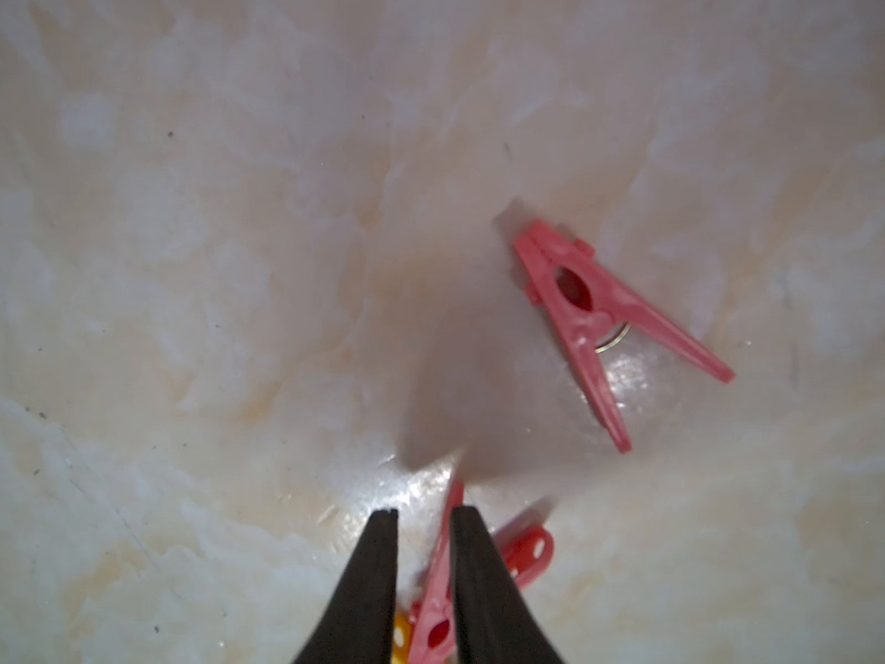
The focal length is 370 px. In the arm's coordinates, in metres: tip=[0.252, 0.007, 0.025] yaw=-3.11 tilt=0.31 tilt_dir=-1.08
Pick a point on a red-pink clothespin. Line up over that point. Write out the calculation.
Red-pink clothespin: at (439, 581)
Spot straight below the gripper: (443, 496)
Offset right in the picture ~ 0.000 m
Offset up in the picture ~ -0.018 m
Picture right, in the arm's axes = (cos(yaw), sin(yaw)) = (cos(-3.11), sin(-3.11)) = (-1.000, -0.032)
Picture up, in the arm's axes = (-sin(yaw), cos(yaw)) = (0.032, -1.000)
Move = offset right * picture right + offset up * picture up = 0.000 * (-1.000, -0.032) + (-0.018) * (0.032, -1.000) = (-0.001, 0.018) m
Goal = tip + move = (0.252, 0.007) + (-0.001, 0.018) = (0.251, 0.025) m
Distance to move = sqrt((-0.001)**2 + 0.018**2) = 0.018 m
Lined up before the move (within 0.02 m)? 0.018 < 0.02, so yes
